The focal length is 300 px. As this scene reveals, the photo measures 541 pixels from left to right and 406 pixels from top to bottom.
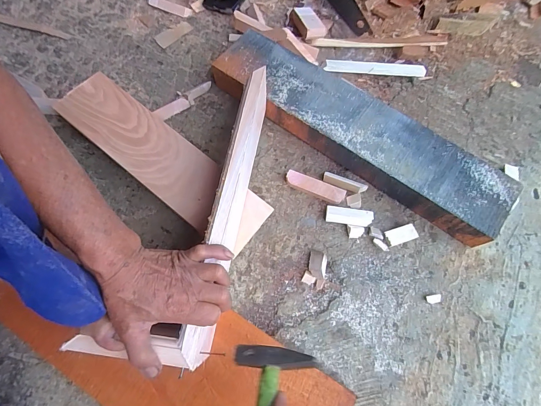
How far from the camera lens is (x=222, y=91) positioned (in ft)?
2.10

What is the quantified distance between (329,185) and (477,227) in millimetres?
240

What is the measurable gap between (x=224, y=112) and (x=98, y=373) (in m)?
0.49

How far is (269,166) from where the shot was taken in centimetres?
58.3

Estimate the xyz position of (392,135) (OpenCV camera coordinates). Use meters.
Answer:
(0.214, -0.119, 0.533)

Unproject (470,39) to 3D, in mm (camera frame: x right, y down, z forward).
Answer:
(455, -372, 688)

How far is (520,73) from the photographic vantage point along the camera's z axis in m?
0.66

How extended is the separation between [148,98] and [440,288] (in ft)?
2.16

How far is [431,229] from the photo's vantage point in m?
0.54

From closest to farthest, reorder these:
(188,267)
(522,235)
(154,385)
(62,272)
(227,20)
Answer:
1. (62,272)
2. (188,267)
3. (154,385)
4. (522,235)
5. (227,20)

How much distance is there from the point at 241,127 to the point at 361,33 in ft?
1.46

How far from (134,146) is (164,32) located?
0.33m

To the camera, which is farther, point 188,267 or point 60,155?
point 188,267

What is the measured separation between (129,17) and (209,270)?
0.68 metres

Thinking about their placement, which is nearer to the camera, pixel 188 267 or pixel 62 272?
pixel 62 272

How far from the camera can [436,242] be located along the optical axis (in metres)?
0.53

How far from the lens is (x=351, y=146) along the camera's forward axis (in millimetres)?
525

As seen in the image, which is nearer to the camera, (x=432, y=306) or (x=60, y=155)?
(x=60, y=155)

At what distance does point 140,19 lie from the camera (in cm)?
71.4

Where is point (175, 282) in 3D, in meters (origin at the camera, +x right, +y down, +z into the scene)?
(-0.106, 0.088, 0.339)

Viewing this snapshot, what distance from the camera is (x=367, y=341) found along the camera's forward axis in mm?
473

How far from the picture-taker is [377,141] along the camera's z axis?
1.732 ft

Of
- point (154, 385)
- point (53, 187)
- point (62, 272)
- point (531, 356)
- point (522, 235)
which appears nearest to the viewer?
point (62, 272)
